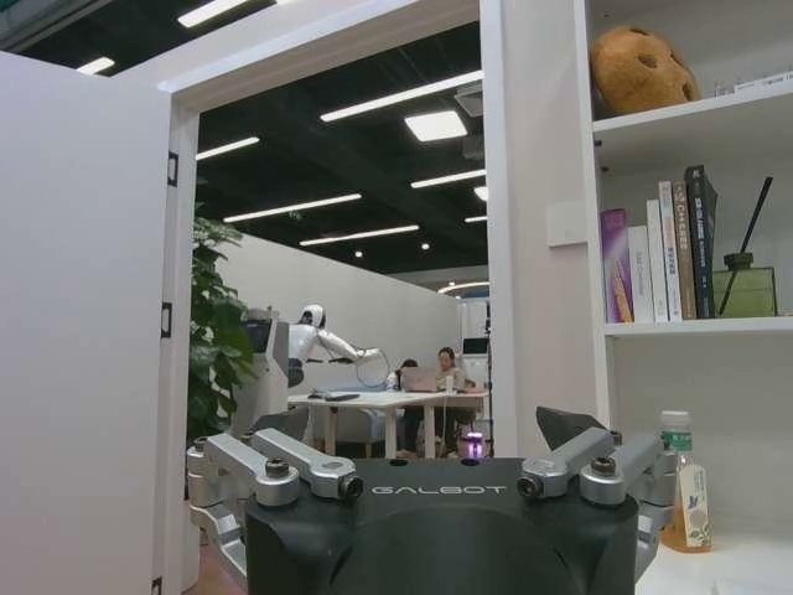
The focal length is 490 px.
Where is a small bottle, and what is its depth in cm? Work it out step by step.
Pixel: (687, 536)
Edges: (686, 412), (686, 552)
Apparent size = 552 - 412 = 140 px
True size ≈ 20.4 cm
Depth = focal length × true size / apparent size = 490 × 20.4 / 140 = 71.4 cm
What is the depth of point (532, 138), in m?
1.132
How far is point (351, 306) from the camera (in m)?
5.703
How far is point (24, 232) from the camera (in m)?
1.355
